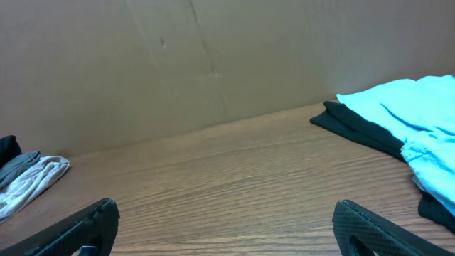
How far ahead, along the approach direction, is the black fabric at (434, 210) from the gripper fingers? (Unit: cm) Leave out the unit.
12.2
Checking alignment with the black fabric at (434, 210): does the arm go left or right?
right
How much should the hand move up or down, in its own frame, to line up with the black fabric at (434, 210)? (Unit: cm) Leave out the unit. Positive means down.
11.8
